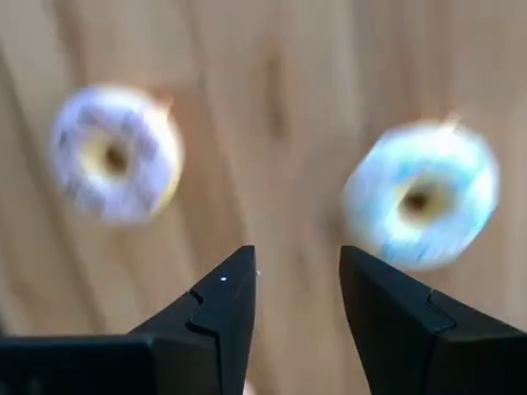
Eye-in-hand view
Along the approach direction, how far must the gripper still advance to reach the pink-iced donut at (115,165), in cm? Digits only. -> 11.5
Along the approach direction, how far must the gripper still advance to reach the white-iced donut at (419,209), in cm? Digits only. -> 9.3
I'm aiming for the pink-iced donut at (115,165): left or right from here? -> left
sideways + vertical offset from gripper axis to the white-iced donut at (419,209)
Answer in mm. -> right by 75, then down by 22
